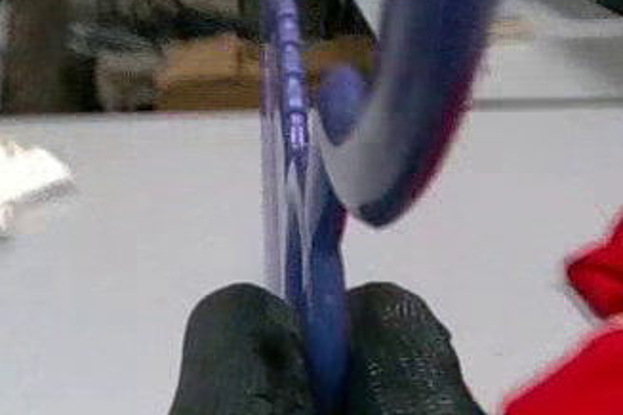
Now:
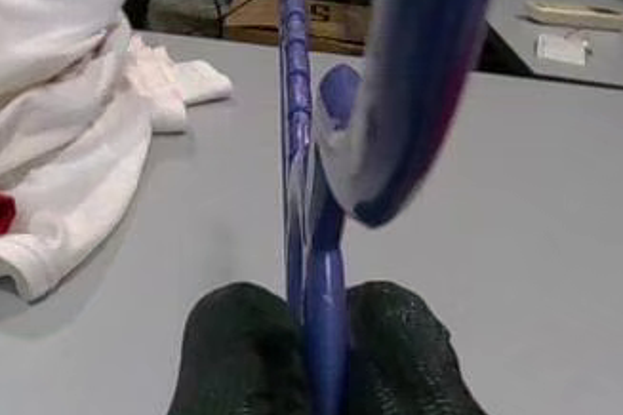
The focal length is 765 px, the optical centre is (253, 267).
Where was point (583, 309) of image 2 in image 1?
hidden
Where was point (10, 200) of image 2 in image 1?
out of view
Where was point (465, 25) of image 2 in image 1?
on the gripper
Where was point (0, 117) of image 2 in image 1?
out of view
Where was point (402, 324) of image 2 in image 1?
on the gripper
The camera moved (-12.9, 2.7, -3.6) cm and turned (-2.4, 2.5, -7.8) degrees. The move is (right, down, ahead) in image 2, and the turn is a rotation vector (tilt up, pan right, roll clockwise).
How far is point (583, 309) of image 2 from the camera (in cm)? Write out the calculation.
Match in image 1: hidden, so can't triangulate
Estimated depth ≈ 38.7 cm
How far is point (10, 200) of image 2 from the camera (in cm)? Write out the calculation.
Match in image 1: out of view, so can't triangulate
Estimated depth ≈ 37.7 cm
